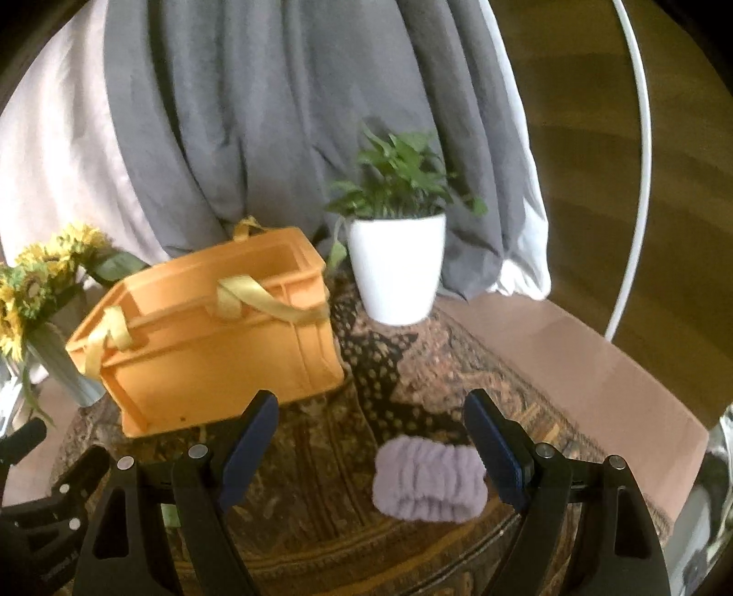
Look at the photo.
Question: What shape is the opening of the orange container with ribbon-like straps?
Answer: Roughly rectangular

Question: Report the point-to-point distance between the white pot at (396, 271) and the point at (178, 137). Reply in plain English.
Answer: 407 mm or so.

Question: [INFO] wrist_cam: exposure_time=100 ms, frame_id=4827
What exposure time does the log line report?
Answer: The log line reports an exposure time of 100 ms.

Question: camera to the point at (466, 466) longer than camera to the white pot at (396, 271)? Answer yes or no.
Answer: no

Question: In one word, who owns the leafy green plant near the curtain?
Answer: Unknown

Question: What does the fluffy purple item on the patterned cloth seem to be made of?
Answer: It seems to be made of a soft, fuzzy fabric.

Question: How much more distant than the point at (403, 484) is the point at (394, 304)? Reply in plain English.
Answer: 223 mm more distance.

